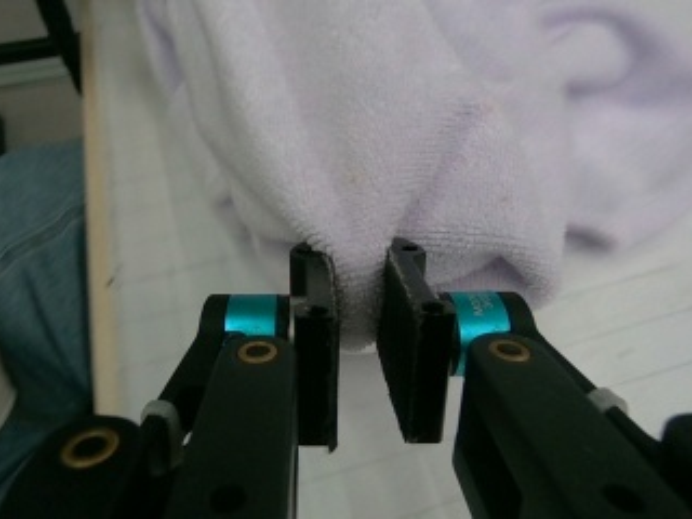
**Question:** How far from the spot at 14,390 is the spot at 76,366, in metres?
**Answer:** 0.039 m

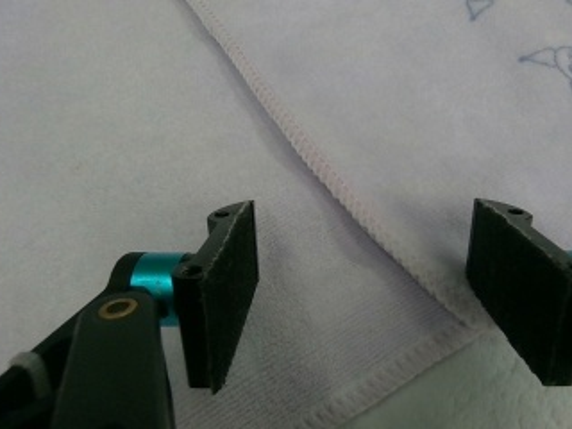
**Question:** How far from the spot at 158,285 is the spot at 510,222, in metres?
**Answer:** 0.068 m

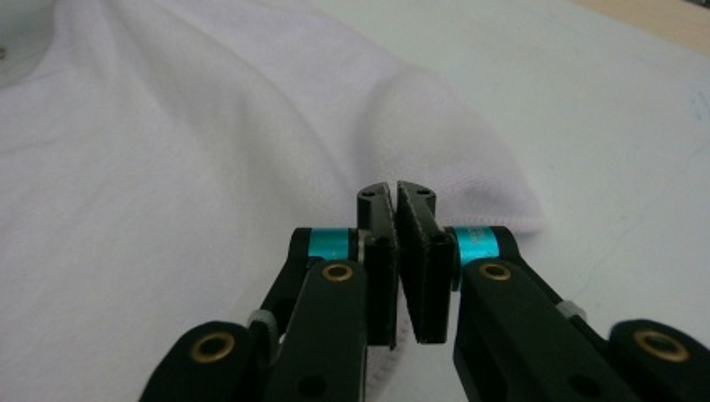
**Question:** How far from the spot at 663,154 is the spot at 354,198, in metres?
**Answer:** 0.157 m

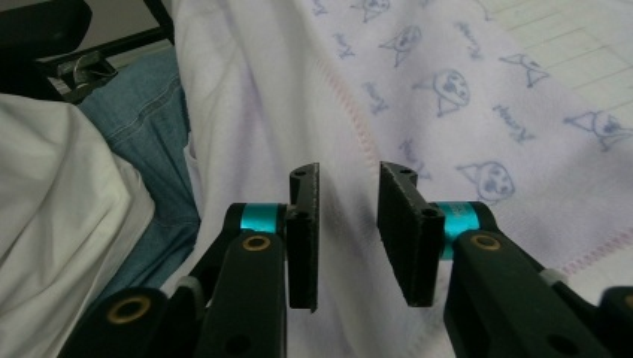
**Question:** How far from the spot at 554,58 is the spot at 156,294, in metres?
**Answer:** 0.232 m

